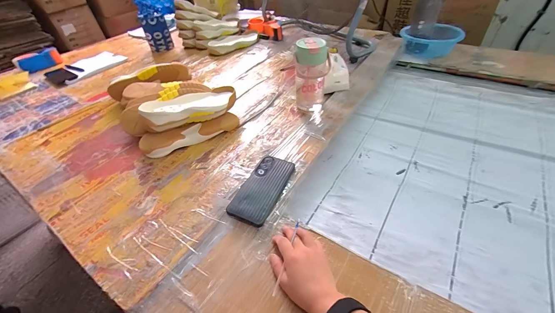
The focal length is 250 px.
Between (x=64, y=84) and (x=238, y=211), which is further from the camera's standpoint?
(x=64, y=84)

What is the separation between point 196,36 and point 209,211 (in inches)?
37.58

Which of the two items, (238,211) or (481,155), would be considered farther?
(481,155)

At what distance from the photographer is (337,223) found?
51.8 centimetres

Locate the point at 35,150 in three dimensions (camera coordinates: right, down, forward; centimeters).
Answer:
(-65.6, -1.7, 69.0)

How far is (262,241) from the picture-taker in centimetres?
45.5

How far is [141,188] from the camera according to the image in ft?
1.83

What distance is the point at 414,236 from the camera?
1.593 ft

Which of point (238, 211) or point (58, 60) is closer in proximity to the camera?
point (238, 211)

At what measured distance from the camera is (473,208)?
0.53m

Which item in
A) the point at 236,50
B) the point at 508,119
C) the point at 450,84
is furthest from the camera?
the point at 236,50

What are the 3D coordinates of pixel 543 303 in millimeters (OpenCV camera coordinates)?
(411, 227, 395)

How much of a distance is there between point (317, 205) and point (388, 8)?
1.95 metres

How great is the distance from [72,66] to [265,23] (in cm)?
90.2

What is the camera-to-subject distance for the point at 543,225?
486 millimetres

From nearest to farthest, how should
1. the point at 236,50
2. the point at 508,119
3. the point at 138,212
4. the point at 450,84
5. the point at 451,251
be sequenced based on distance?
the point at 451,251, the point at 138,212, the point at 508,119, the point at 450,84, the point at 236,50

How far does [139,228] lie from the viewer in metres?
0.48

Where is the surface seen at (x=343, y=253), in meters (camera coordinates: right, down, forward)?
(0.112, 0.165, 0.434)

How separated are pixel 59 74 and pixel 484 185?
153.3 centimetres

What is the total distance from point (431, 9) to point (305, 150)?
81.3cm

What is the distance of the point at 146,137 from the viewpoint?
634mm

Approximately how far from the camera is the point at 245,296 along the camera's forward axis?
39.1 centimetres

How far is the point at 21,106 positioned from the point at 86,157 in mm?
485
